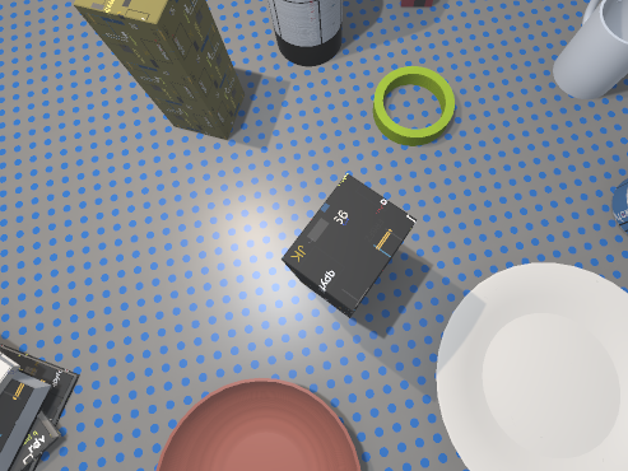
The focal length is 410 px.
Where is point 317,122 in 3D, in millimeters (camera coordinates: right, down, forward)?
(5, -143, 516)

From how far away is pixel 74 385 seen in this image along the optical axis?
0.466m

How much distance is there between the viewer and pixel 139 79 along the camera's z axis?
425 millimetres

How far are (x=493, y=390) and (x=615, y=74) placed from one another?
38.0 cm

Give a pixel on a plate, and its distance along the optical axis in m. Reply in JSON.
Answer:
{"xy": [562, 393], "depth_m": 0.425}

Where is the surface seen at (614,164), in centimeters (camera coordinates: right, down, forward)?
(36.4, -8.6, 47.7)

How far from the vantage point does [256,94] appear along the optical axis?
531 mm

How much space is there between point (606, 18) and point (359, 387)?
1.678ft

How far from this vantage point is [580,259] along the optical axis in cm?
45.7

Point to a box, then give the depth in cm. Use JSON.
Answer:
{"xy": [163, 36], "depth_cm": 33.3}

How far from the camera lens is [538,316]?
1.454ft

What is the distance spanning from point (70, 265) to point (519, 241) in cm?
51.9

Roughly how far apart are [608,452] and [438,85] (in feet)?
1.416

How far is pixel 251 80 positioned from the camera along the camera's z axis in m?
0.536

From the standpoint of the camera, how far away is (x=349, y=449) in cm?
40.0

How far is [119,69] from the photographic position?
552 millimetres
